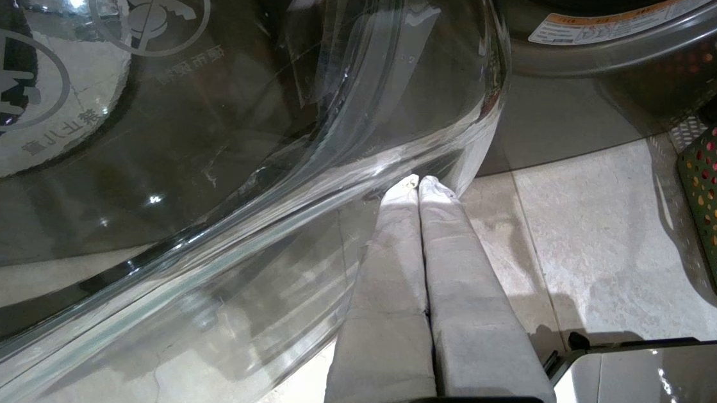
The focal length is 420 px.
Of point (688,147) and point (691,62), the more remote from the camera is point (688,147).
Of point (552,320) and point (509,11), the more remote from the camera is point (552,320).
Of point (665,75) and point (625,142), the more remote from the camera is point (625,142).
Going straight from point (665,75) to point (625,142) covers 238 mm.
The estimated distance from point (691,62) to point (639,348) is 402 mm.
